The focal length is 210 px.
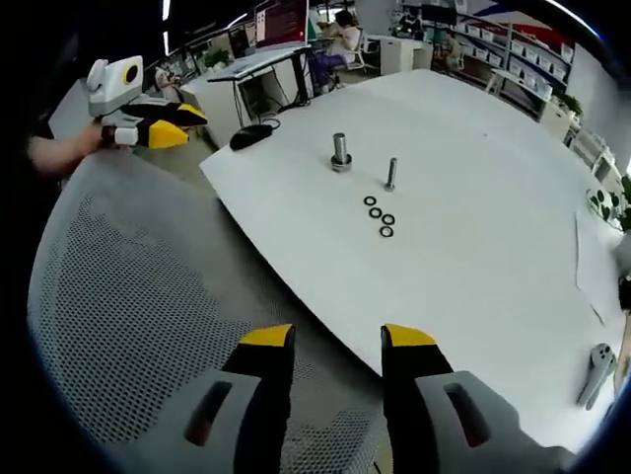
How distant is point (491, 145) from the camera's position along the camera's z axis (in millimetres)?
365

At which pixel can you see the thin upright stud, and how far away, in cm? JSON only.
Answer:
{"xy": [390, 174], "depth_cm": 28.8}

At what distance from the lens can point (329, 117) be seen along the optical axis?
47.1 cm

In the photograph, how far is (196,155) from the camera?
165.8 centimetres

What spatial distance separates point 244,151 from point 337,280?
376 mm

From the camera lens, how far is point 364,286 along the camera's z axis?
0.778 ft

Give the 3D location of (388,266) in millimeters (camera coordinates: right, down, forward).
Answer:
(74, 40, 247)

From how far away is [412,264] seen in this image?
24.4cm

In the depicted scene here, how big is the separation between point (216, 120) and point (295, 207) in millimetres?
1728

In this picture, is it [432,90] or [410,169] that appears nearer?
[410,169]

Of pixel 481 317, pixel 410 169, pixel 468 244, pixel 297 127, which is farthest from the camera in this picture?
pixel 297 127

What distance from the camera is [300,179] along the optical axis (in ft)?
1.14

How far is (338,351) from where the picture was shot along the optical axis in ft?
0.67

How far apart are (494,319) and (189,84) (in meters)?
3.30

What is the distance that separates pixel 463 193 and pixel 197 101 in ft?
6.27

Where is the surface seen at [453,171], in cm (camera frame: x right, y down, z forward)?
(23.1, -11.6, 32.3)

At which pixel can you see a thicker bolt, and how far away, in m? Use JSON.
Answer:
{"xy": [340, 152], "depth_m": 0.318}

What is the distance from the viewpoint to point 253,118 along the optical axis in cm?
192.5

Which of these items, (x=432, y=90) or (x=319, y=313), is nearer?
(x=319, y=313)
